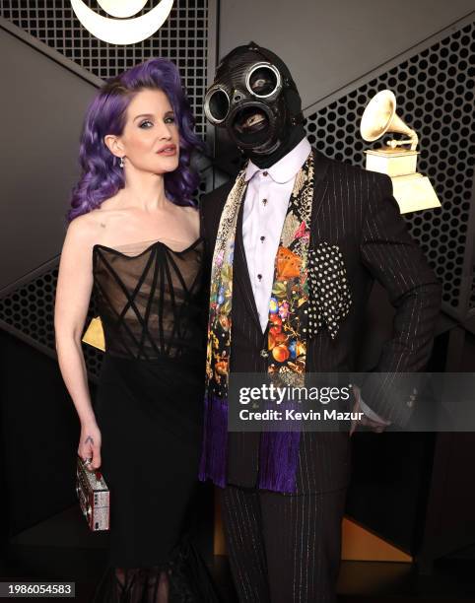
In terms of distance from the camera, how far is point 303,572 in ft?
5.93

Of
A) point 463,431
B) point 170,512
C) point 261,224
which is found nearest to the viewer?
point 261,224

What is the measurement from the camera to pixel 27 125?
2.46 metres

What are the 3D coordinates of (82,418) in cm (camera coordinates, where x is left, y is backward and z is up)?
(47, -207, -35)

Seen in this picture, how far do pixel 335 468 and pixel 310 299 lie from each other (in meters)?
0.45

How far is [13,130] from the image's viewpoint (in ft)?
8.07

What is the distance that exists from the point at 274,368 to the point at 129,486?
2.13 feet

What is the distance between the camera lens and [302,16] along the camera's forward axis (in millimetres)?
2275

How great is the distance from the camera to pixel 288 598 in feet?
6.02

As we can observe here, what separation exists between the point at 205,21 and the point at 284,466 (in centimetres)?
149

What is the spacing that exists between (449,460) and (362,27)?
164 cm

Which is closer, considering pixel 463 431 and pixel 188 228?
pixel 188 228

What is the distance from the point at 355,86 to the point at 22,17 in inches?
47.0

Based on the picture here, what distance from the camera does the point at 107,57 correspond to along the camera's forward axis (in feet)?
7.77

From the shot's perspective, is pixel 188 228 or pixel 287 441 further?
pixel 188 228

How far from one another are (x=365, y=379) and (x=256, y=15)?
4.19 ft

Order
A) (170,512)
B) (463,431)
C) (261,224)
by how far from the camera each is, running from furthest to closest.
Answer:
(463,431)
(170,512)
(261,224)

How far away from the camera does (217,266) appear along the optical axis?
1837 mm

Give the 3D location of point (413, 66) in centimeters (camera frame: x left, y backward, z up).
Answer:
(-60, -234, 80)

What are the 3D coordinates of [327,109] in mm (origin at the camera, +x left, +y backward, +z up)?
(-310, -2361, 658)

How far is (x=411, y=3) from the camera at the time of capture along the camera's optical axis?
2.24 meters

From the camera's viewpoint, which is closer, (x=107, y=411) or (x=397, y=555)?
(x=107, y=411)

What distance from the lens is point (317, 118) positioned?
2.37 m
